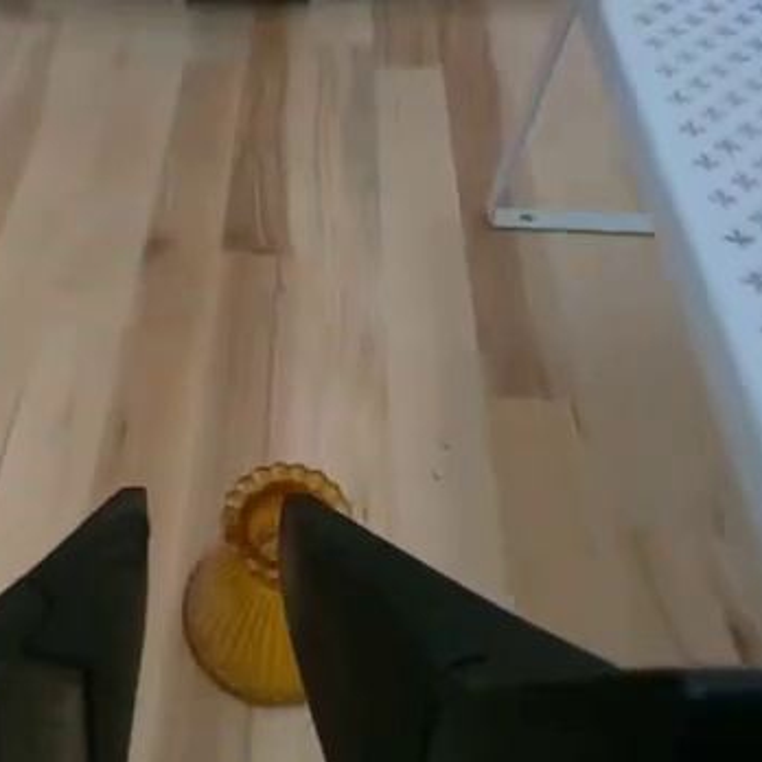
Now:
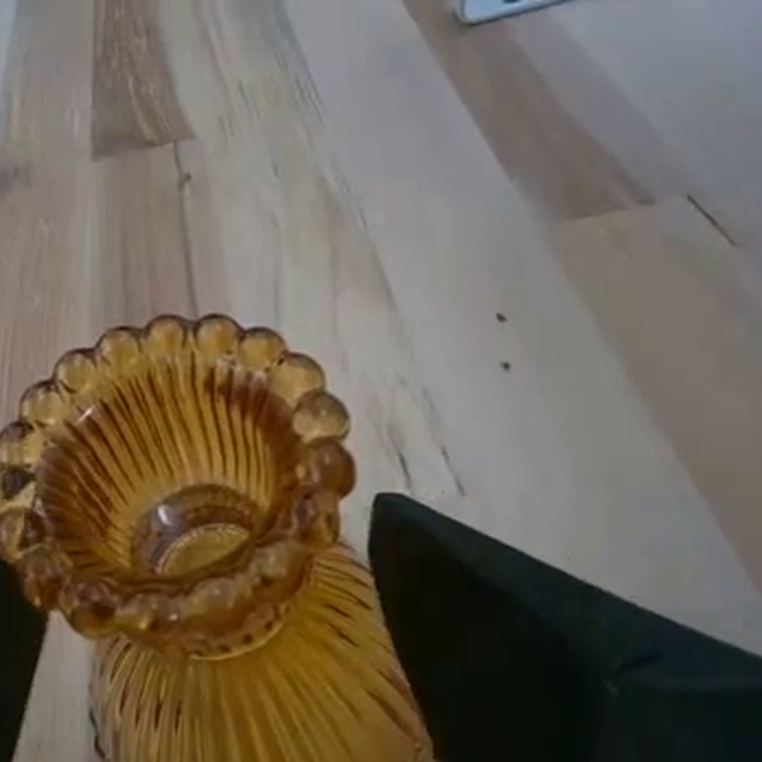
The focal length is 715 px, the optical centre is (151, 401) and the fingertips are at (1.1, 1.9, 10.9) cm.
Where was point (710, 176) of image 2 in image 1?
[588, 393]
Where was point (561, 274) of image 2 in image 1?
[486, 430]
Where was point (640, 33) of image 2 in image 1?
[593, 275]
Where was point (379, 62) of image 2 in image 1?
[429, 237]
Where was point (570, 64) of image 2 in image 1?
[544, 282]
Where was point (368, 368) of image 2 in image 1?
[362, 457]
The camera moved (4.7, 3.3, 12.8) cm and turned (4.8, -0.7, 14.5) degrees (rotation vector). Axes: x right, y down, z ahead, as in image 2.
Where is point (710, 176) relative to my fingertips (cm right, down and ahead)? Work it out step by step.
Match in image 1: (588, 393)
Lens distortion: small
Corrected for the turn = (588, 393) rotated by (-4.8, 0.7, -14.5) degrees = (590, 342)
Shift in y = 342 - 176 = 166 px
Pixels from centre = 342 - 401 = -59 px
Depth = (focal length * move down - pixels from centre * move ahead) / shift = (715 * 3.3 - (-59) * 12.8) / 166 = (2359.5 - (-755.2)) / 166 = 3114.7 / 166 = 18.8 cm
Right of the camera: about 14.9 cm
Down from the camera: about -6.0 cm
Offset = (right, down, depth) - fingertips = (14.9, -6.0, 18.8) - (1.1, 1.9, 10.9) = (13.8, -7.9, 7.9) cm
Between the fingers? no
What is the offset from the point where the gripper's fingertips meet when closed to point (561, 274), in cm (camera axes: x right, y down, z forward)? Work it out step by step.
Match in image 1: (486, 430)
Lens distortion: small
Corrected for the turn = (486, 430) rotated by (-4.8, 0.7, -14.5) degrees = (501, 403)
Shift in y = 403 - 274 = 129 px
Pixels from centre = 403 - 401 = 2 px
Depth = (focal length * move down - pixels from centre * move ahead) / shift = (715 * 3.3 - 2 * 12.8) / 129 = (2359.5 - 25.6) / 129 = 2333.9 / 129 = 18.1 cm
Right of the camera = (x - centre x) * depth / focal length = (561 - 151) * 18.1 / 715 = 10.4 cm
Down from the camera = (y - centre y) * depth / focal length = (274 - 401) * 18.1 / 715 = -3.2 cm
Offset = (right, down, depth) - fingertips = (10.4, -3.2, 18.1) - (1.1, 1.9, 10.9) = (9.3, -5.1, 7.2) cm
Between the fingers? no
